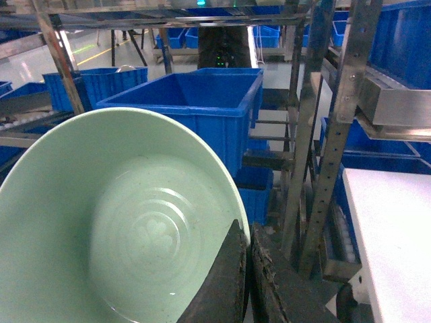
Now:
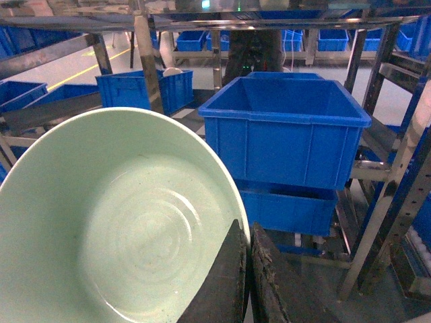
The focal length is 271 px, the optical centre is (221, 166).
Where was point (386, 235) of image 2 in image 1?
[309, 222]
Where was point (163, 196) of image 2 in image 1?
moved
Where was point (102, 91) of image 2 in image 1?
[50, 89]
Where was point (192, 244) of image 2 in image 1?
moved
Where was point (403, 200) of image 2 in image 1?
[316, 188]
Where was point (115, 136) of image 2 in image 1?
moved
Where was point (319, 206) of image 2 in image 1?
[252, 196]
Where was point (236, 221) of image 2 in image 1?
on the gripper
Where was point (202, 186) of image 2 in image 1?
moved
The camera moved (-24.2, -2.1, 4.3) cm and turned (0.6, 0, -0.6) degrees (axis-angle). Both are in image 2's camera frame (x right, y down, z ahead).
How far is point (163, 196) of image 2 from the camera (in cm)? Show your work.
Same point in image 1: it moved, so can't triangulate
Depth ≈ 14.8 cm
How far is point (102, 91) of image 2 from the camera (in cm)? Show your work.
Same point in image 1: (50, 89)
Lens distortion: small
Corrected for the turn = (50, 89) rotated by (-0.6, 0, 0.6) degrees = (51, 90)
Shift in x = 51 − 102 = -51 px
Pixels from centre = 51 − 221 = -170 px
Depth = (focal length × move right − pixels from centre × move ahead) ÷ shift = (271 × (-24.2) − (-170) × 4.3) ÷ (-51) = (-6558.2 − (-731)) ÷ (-51) = -5827.2 ÷ (-51) = 114.3 cm
